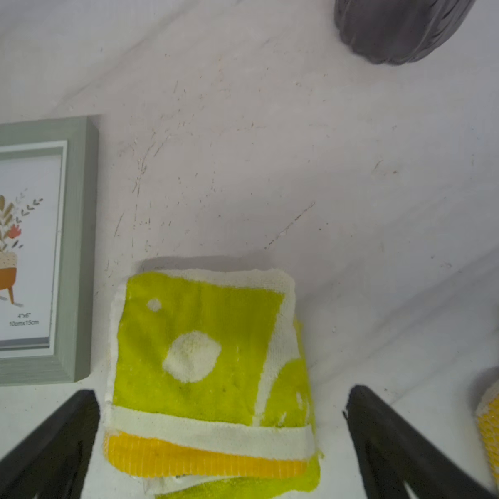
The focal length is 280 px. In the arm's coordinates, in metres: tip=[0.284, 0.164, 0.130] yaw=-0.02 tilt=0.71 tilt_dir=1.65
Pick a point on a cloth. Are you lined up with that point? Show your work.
Cloth: pixel (206, 358)
Where the gripper would land, going straight down: (231, 364)
Offset right in the image ~ -0.018 m
Offset up in the image ~ 0.003 m
Image right, in the arm's axes = (cos(yaw), sin(yaw)) = (cos(-0.02), sin(-0.02)) = (1.000, -0.020)
Image up, in the arm's axes = (-sin(yaw), cos(yaw)) = (0.020, 1.000)
Move = offset right * image right + offset up * image up = -0.018 * (1.000, -0.020) + 0.003 * (0.020, 1.000) = (-0.018, 0.003) m
Target = tip + move = (0.284, 0.164) + (-0.018, 0.003) = (0.266, 0.167) m
Distance to move = sqrt((-0.018)**2 + 0.003**2) = 0.018 m
Lined up (within 0.02 m)? 0.018 < 0.02, so yes
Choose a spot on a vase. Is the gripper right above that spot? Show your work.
Vase: pixel (399, 31)
Where the gripper would land, going straight down: (231, 364)
Offset right in the image ~ 0.133 m
Offset up in the image ~ 0.231 m
Image right, in the arm's axes = (cos(yaw), sin(yaw)) = (cos(-0.02), sin(-0.02)) = (1.000, -0.020)
Image up, in the arm's axes = (-sin(yaw), cos(yaw)) = (0.020, 1.000)
Move = offset right * image right + offset up * image up = 0.133 * (1.000, -0.020) + 0.231 * (0.020, 1.000) = (0.138, 0.228) m
Target = tip + move = (0.284, 0.164) + (0.138, 0.228) = (0.422, 0.392) m
Distance to move = sqrt(0.138**2 + 0.228**2) = 0.267 m
Lined up (within 0.02 m)? 0.267 >= 0.02, so no
